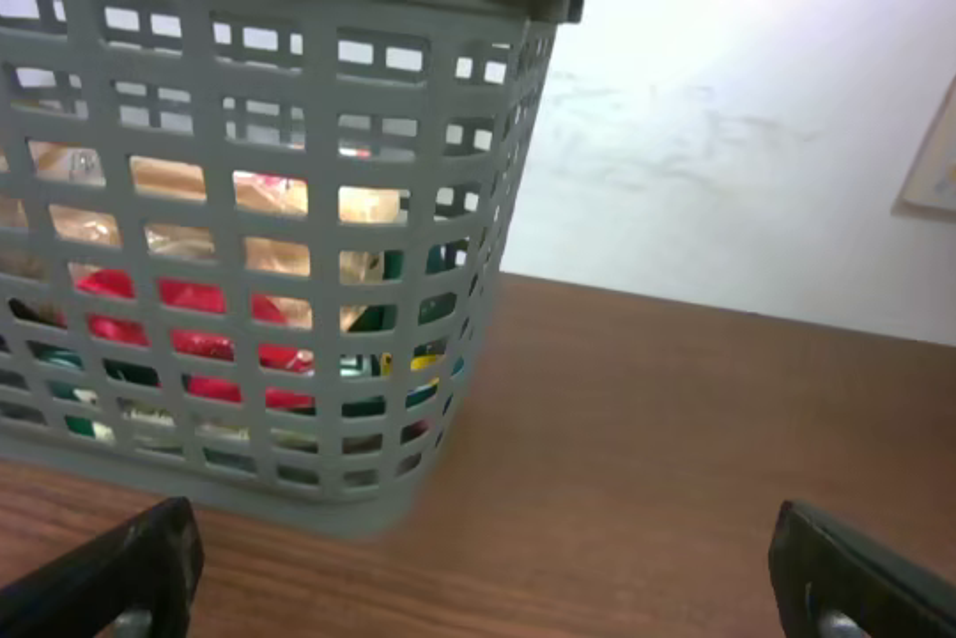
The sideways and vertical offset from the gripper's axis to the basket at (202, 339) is 12 centimeters to the left and 4 centimeters down.
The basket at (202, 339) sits 19 centimeters from the gripper's fingertips.
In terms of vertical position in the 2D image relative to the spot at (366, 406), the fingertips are further down.
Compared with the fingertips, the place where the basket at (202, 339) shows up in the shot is higher.
